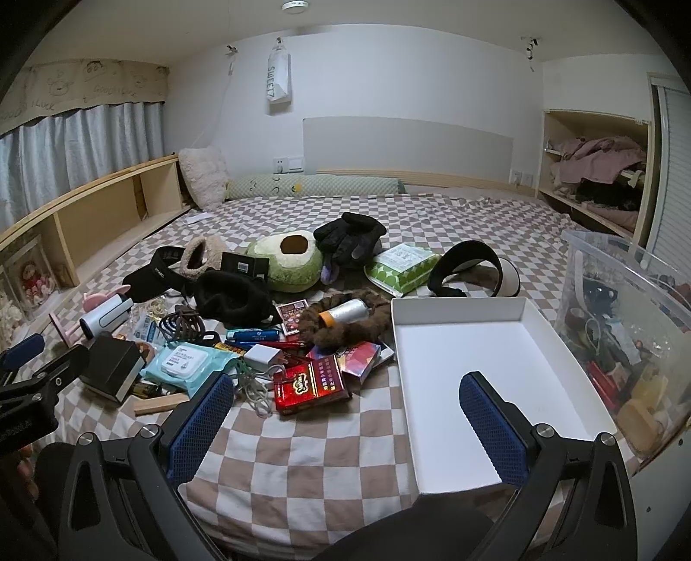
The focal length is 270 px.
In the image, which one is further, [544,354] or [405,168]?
[405,168]

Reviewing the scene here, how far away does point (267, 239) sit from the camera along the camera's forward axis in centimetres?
55.4

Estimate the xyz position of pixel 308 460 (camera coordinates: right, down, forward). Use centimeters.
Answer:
(-4.4, 17.9, 25.1)

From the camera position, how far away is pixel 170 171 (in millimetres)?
947

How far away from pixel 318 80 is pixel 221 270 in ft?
3.812

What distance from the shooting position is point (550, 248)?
0.724m

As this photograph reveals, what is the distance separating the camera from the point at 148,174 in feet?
3.065

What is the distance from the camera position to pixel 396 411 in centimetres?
30.7

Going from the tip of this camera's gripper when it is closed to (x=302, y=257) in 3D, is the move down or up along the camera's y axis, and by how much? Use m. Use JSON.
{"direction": "up", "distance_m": 0.115}

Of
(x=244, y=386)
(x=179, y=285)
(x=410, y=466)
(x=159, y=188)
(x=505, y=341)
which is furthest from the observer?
(x=159, y=188)

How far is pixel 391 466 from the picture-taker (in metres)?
0.244

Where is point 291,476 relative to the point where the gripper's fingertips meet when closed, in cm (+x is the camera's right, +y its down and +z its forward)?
(-6.2, 15.5, 10.5)

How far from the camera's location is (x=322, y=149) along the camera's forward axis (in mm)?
1230

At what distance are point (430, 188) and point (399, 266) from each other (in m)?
0.948

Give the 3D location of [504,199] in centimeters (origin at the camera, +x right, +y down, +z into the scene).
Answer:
(82.1, -51.4, 116.5)

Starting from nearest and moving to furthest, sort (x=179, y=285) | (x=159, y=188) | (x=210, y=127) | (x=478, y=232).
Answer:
(x=179, y=285) < (x=478, y=232) < (x=159, y=188) < (x=210, y=127)

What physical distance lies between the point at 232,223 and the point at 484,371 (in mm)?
971

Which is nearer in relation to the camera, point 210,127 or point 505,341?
point 505,341

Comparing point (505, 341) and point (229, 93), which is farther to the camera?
point (229, 93)

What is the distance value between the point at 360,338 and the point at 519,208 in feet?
3.916

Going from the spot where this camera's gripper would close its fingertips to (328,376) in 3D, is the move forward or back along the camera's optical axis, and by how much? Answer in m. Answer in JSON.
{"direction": "forward", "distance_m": 0.180}

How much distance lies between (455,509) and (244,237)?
0.882 metres

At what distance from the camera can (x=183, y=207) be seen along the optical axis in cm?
107.1

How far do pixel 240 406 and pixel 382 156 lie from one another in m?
1.320

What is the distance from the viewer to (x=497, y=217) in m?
0.958

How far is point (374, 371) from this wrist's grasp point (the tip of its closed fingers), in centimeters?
25.1

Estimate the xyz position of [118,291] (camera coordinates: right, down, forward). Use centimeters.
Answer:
(-52.3, -1.3, 44.2)
